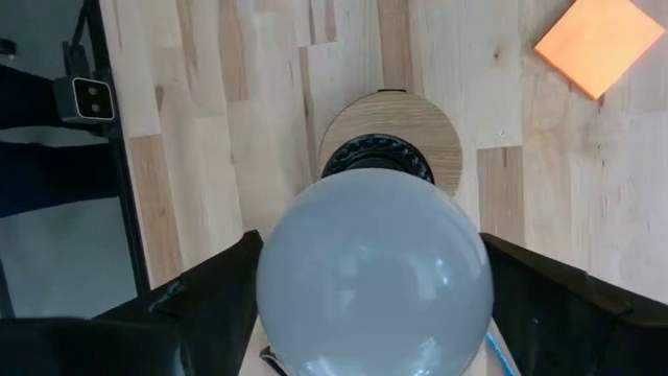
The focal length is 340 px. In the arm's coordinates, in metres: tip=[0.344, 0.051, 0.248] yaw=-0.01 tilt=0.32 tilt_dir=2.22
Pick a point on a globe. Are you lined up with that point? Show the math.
Globe: pixel (373, 265)
Spot straight below the gripper: (373, 247)
Offset right in the picture: about 0.003 m
Offset up in the picture: about 0.004 m
Picture right, in the arm's axes = (cos(yaw), sin(yaw)) = (cos(-0.01), sin(-0.01)) = (1.000, -0.010)
Picture up, in the arm's axes = (-sin(yaw), cos(yaw)) = (0.010, 1.000)
Move = offset right * picture right + offset up * picture up = 0.003 * (1.000, -0.010) + 0.004 * (0.010, 1.000) = (0.003, 0.004) m
New position = tip + move = (0.344, 0.051) + (0.003, 0.004) = (0.347, 0.055) m
Distance to move = sqrt(0.003^2 + 0.004^2) = 0.005 m
Lined up (within 0.02 m)? 0.005 < 0.02, so yes
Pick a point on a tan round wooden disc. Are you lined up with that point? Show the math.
Tan round wooden disc: pixel (438, 132)
Spot straight below the gripper: (373, 247)
Offset right in the picture: about 0.038 m
Offset up in the picture: about 0.049 m
Picture right, in the arm's axes = (cos(yaw), sin(yaw)) = (cos(-0.01), sin(-0.01)) = (1.000, -0.010)
Picture up, in the arm's axes = (-sin(yaw), cos(yaw)) = (0.010, 1.000)
Move = offset right * picture right + offset up * picture up = 0.038 * (1.000, -0.010) + 0.049 * (0.010, 1.000) = (0.038, 0.049) m
New position = tip + move = (0.344, 0.051) + (0.038, 0.049) = (0.382, 0.100) m
Distance to move = sqrt(0.038^2 + 0.049^2) = 0.062 m
Lined up (within 0.02 m)? 0.062 >= 0.02, so no
